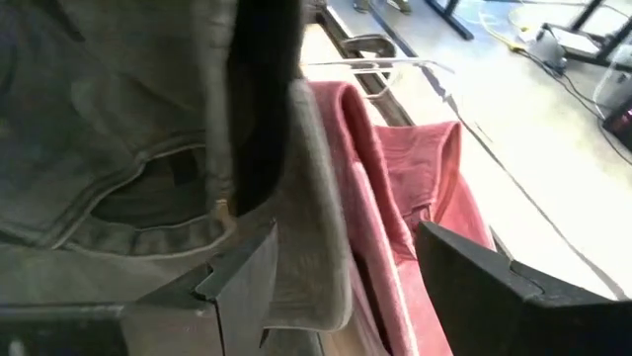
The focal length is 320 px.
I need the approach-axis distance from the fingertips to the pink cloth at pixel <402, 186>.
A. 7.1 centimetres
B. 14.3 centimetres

B.

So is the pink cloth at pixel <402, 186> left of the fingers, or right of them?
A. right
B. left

A.

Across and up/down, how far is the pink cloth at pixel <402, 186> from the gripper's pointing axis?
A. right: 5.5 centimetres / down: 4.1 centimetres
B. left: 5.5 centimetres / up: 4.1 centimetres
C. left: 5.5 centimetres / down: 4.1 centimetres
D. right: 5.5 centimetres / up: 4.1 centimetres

A.

